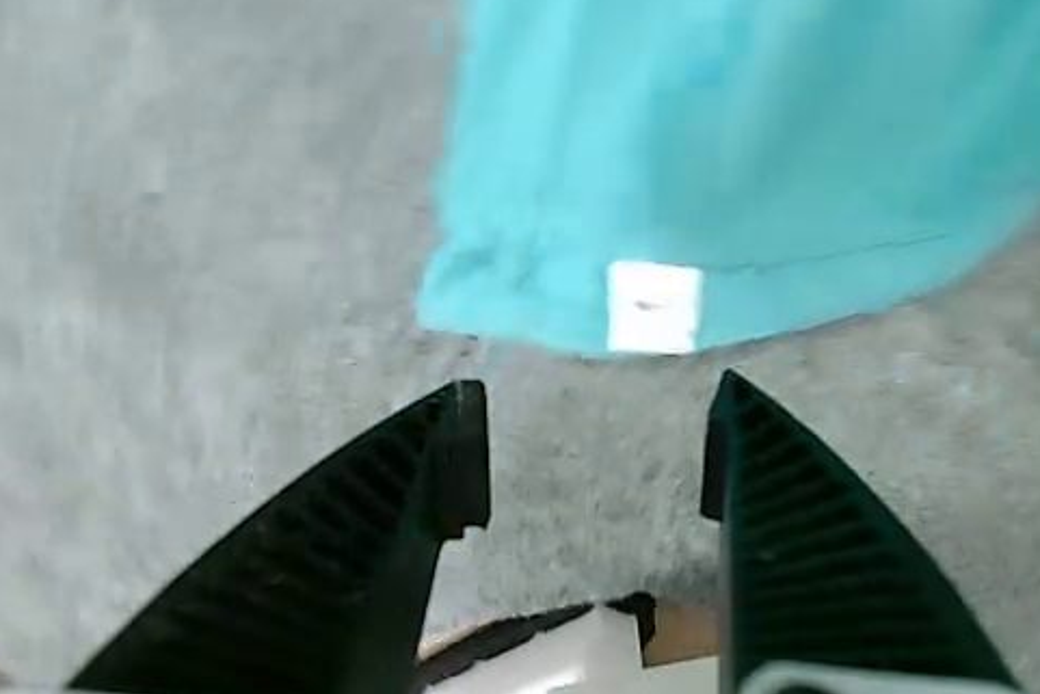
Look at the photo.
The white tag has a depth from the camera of 19 cm.
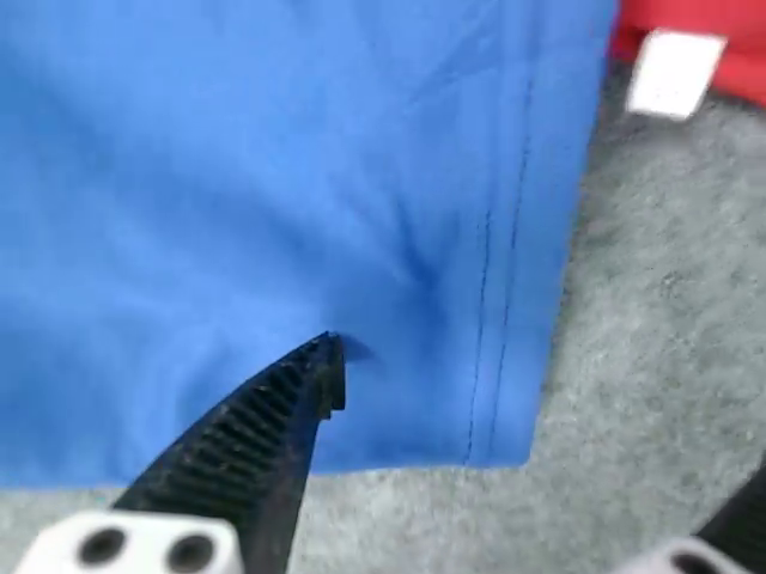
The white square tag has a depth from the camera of 11 cm.
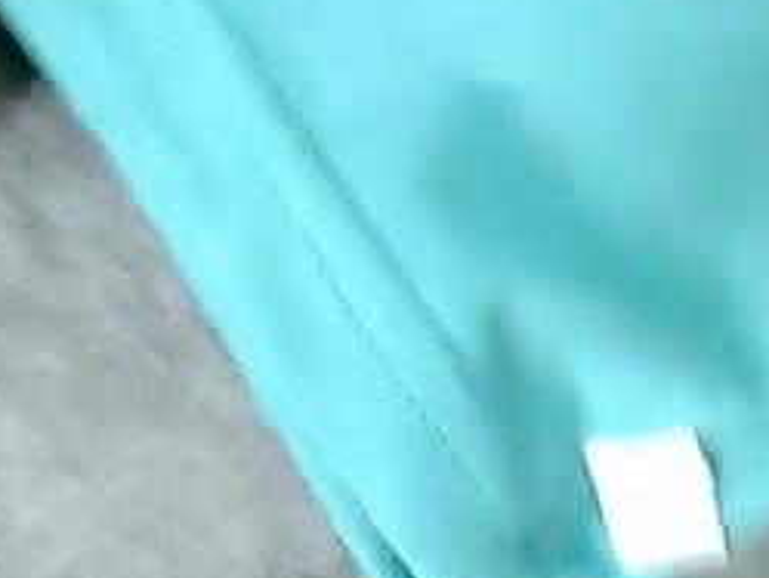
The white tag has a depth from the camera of 19 cm.
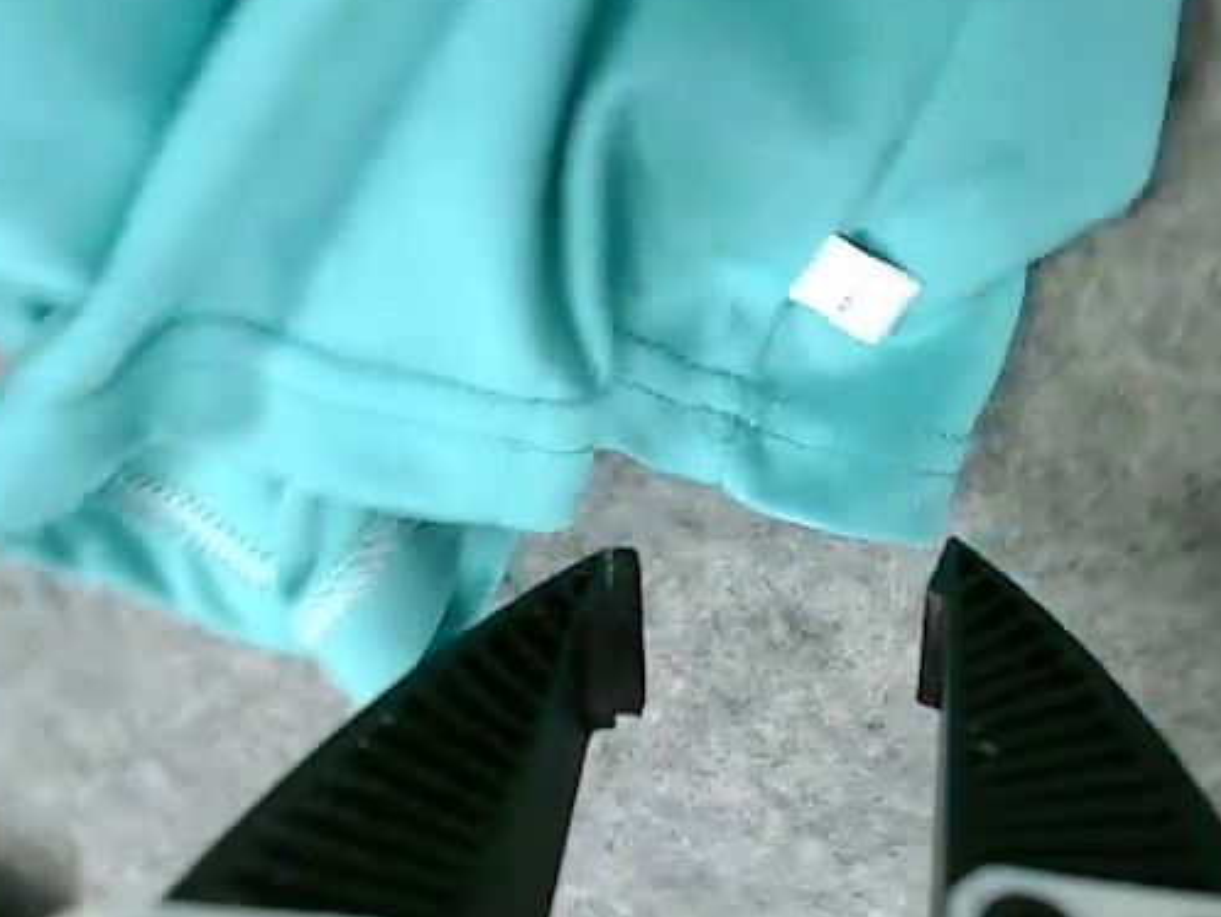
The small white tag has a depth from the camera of 17 cm.
